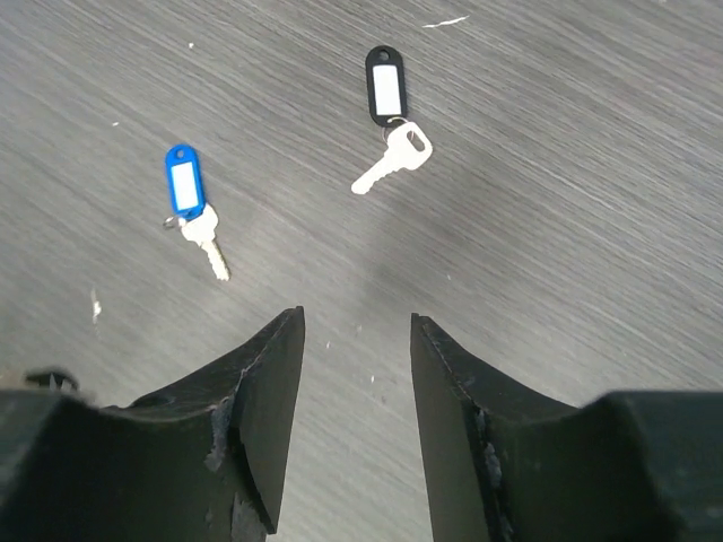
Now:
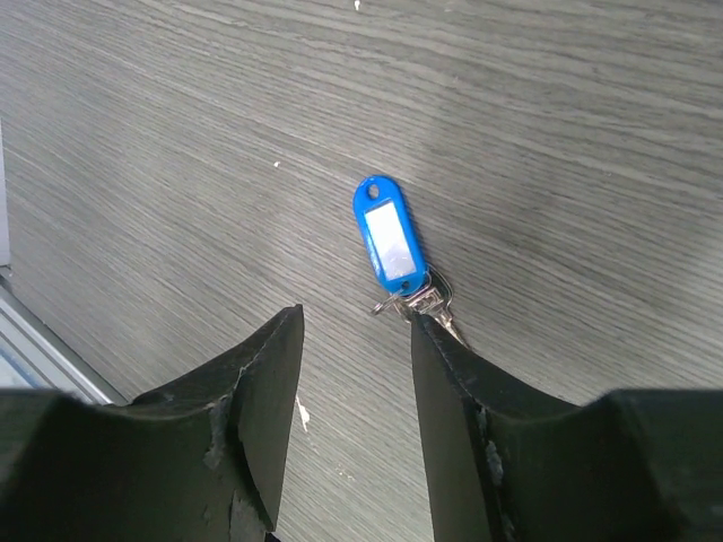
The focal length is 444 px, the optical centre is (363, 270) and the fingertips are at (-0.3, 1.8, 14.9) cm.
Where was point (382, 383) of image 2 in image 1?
[162, 281]
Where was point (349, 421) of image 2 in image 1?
[133, 312]
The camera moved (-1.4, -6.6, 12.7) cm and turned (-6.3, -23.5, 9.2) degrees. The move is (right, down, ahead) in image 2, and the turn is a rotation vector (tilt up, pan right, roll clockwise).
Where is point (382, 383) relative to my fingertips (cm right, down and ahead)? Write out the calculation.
Match in image 1: (162, 281)
Lens distortion: small
Corrected for the turn = (162, 281) rotated by (6.3, 23.5, -9.2) degrees = (356, 248)
Disparity in y = 248 − 383 = -135 px
Pixels from centre = 248 − 270 = -22 px
Depth = (focal length × move down − pixels from centre × move ahead) ÷ disparity = (444 × (-6.6) − (-22) × 12.7) ÷ (-135) = (-2930.4 − (-279.4)) ÷ (-135) = -2651 ÷ (-135) = 19.6 cm
Right of the camera = (x − centre x) × depth ÷ focal length = (382 − 363) × 19.6 ÷ 444 = 0.8 cm
Down from the camera = (y − centre y) × depth ÷ focal length = (383 − 270) × 19.6 ÷ 444 = 5.0 cm
From the fingertips = (right, down, depth) − fingertips = (0.8, 5.0, 19.6) − (-0.3, 1.8, 14.9) = (1.1, 3.2, 4.7) cm
Between the fingers? no
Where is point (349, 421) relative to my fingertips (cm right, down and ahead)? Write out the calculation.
Match in image 1: (133, 312)
Lens distortion: small
Corrected for the turn = (133, 312) rotated by (6.3, 23.5, -9.2) degrees = (338, 279)
Disparity in y = 279 − 421 = -142 px
Pixels from centre = 279 − 270 = 9 px
Depth = (focal length × move down − pixels from centre × move ahead) ÷ disparity = (444 × (-6.6) − 9 × 12.7) ÷ (-142) = (-2930.4 − 114.3) ÷ (-142) = -3044.7 ÷ (-142) = 21.4 cm
Right of the camera = (x − centre x) × depth ÷ focal length = (349 − 363) × 21.4 ÷ 444 = -0.7 cm
Down from the camera = (y − centre y) × depth ÷ focal length = (421 − 270) × 21.4 ÷ 444 = 7.3 cm
From the fingertips = (right, down, depth) − fingertips = (-0.7, 7.3, 21.4) − (-0.3, 1.8, 14.9) = (-0.4, 5.5, 6.5) cm
Between the fingers? no
